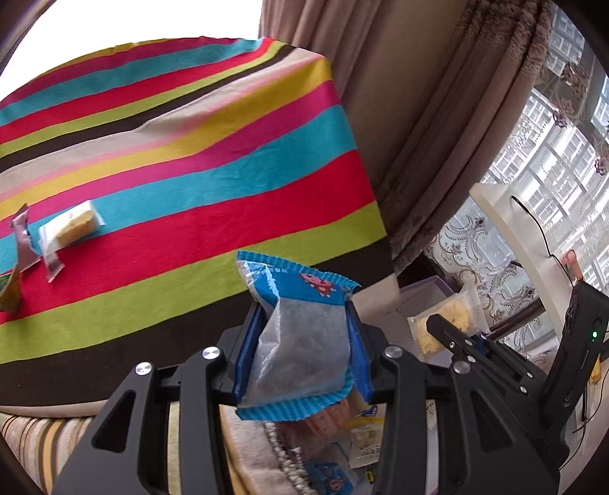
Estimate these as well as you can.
[request] How do pixel (386, 301) and pixel (246, 407) compare, which is closer to the camera?
[reply] pixel (246, 407)
[request] Pixel (314, 398) closer than pixel (428, 347)?
[reply] yes
[request] How far does the camera sit from pixel (279, 403), in cm?
[reply] around 7.7 cm
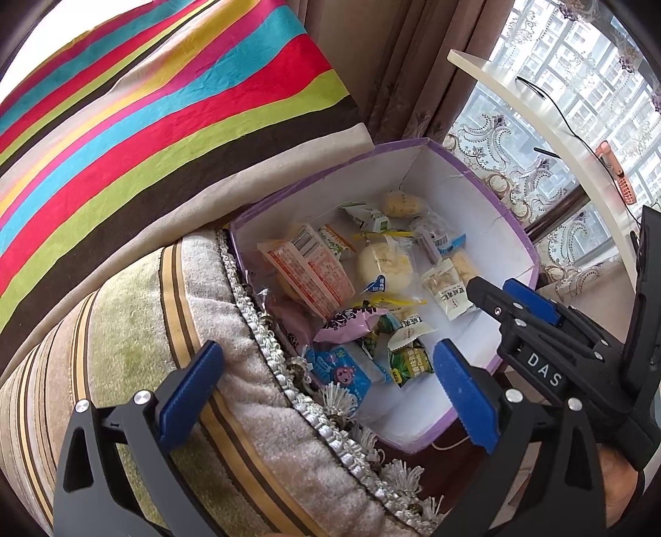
[request] How do pixel (387, 447) and pixel (351, 124) compare, which is closer to the camera?
[reply] pixel (387, 447)
[request] Pixel (290, 474) closer than pixel (343, 224)?
[reply] yes
[request] How far does the camera sit from pixel (169, 311), in cm?
[reply] around 11.0 cm
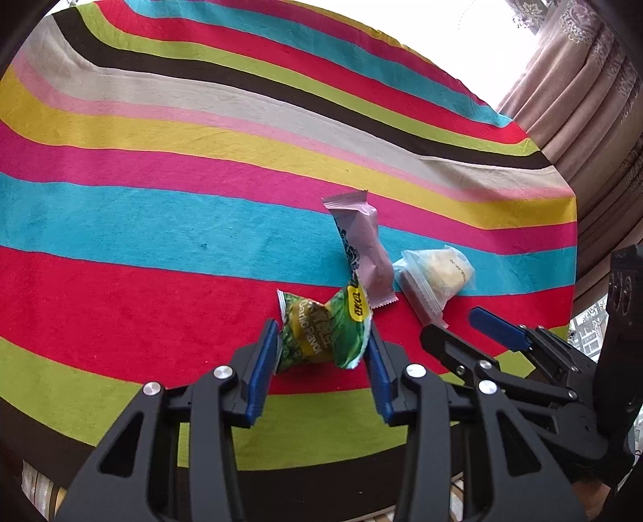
[request] How do pixel (238, 374) and pixel (210, 102) compare, which is closer to the camera?
[reply] pixel (238, 374)
[request] Pixel (288, 199) closer than pixel (443, 346)?
[reply] no
[request] How far does the camera sit from pixel (234, 87), in cm?
[reply] around 22.6 cm
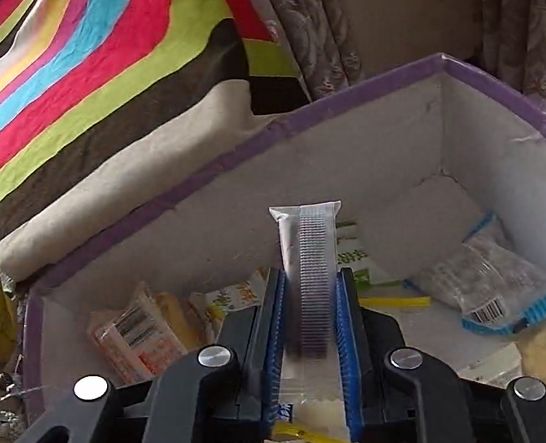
[request] How do pixel (274, 275) and pixel (268, 196) compare, which is closer to the camera?
[reply] pixel (274, 275)
[request] Pixel (434, 100) closer than pixel (141, 47)?
[reply] yes
[request] How far does the camera sit from pixel (308, 117), in cm?
[reply] around 21.2 cm
